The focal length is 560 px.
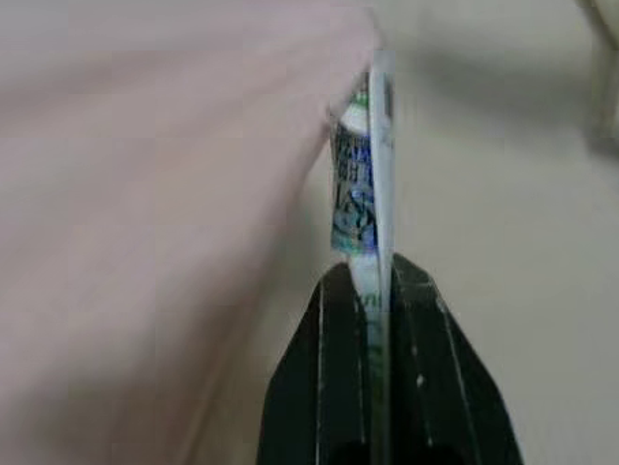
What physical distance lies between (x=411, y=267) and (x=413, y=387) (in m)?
0.027

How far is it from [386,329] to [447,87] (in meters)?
0.212

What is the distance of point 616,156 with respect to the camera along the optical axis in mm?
243

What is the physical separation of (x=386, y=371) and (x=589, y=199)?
188mm

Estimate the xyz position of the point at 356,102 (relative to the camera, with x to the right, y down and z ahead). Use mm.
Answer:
(9, -26, 110)

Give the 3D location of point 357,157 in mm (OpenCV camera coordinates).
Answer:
(9, -14, 104)

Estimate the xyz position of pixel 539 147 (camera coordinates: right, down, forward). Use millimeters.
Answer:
(106, -39, 250)

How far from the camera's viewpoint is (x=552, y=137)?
0.252m

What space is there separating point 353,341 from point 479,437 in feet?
0.068

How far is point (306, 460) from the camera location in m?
0.065

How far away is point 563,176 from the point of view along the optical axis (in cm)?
24.0

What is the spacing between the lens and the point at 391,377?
8.3 cm

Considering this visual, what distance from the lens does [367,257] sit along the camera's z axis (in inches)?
3.77

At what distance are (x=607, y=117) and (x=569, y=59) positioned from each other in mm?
42

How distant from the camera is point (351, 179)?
104 millimetres

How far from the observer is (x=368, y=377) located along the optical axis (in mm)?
76

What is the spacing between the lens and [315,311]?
0.086 m
